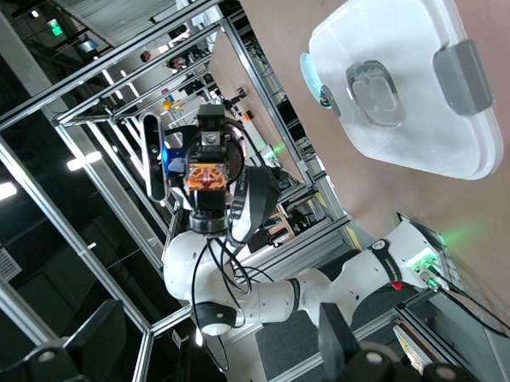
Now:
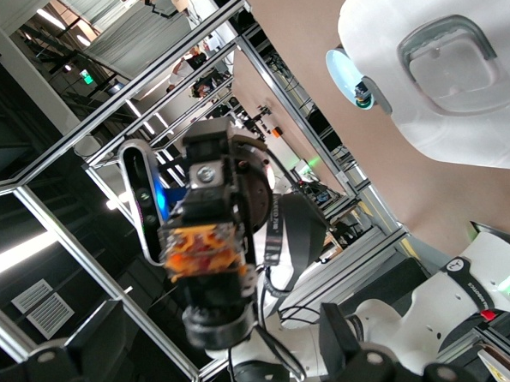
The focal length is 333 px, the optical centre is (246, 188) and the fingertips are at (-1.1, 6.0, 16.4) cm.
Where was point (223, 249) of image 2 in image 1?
[218, 178]
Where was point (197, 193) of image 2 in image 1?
[205, 148]
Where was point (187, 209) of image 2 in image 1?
[200, 155]
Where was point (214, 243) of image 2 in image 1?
[214, 174]
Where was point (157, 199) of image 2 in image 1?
[162, 154]
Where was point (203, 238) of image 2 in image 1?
[209, 170]
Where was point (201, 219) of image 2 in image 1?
[208, 160]
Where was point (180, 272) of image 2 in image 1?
[193, 188]
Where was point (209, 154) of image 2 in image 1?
[213, 127]
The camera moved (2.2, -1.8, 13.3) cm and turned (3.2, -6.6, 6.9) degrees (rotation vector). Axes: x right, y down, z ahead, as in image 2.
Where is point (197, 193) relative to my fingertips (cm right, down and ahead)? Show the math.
In image 1: (205, 148)
Lens distortion: small
With the camera's turn undone = (205, 148) rotated by (-3.2, 6.6, -6.9) degrees = (240, 170)
Parallax in x = 240 − 197 = 43 px
Pixels from centre = 240 − 246 = -6 px
Depth = (focal length × move right − pixels from centre × move ahead) ÷ parallax = (333 × 2.2 − (-6) × 13.3) ÷ 43 = (732.6 − (-79.8)) ÷ 43 = 812.4 ÷ 43 = 18.9 cm
Right of the camera = (x − centre x) × depth ÷ focal length = (197 − 246) × 18.9 ÷ 333 = -2.8 cm
Down from the camera = (y − centre y) × depth ÷ focal length = (193 − 188) × 18.9 ÷ 333 = 0.3 cm
From the fingertips = (right, down, depth) − fingertips = (-2.8, 0.3, 18.9) − (-1.1, 6.0, 16.4) = (-1.7, -5.7, 2.5) cm
Would closing now pinch that exact spot? no
